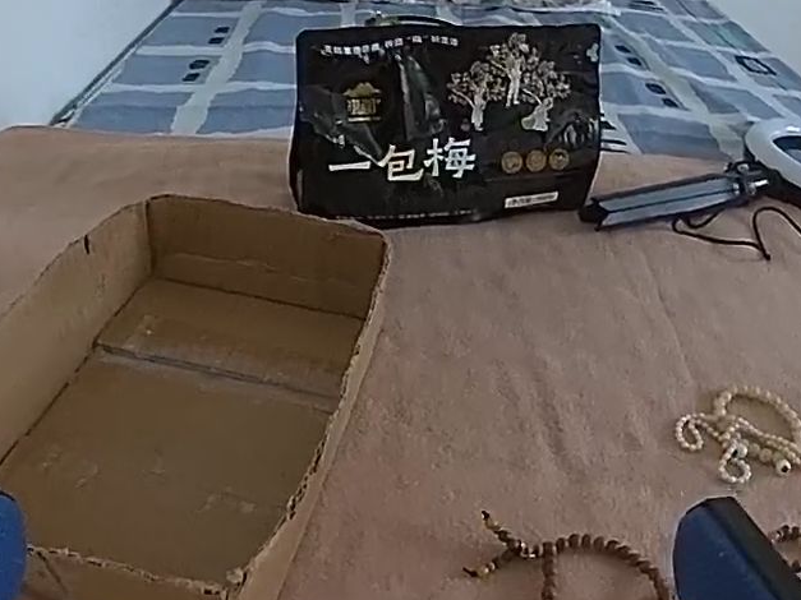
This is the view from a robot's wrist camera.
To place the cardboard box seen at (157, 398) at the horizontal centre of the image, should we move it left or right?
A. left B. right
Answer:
B. right
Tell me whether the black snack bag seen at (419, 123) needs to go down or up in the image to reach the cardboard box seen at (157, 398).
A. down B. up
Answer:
A. down
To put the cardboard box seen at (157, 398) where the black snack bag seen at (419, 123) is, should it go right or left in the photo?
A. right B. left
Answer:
A. right
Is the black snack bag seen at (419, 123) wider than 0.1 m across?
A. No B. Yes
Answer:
B. Yes
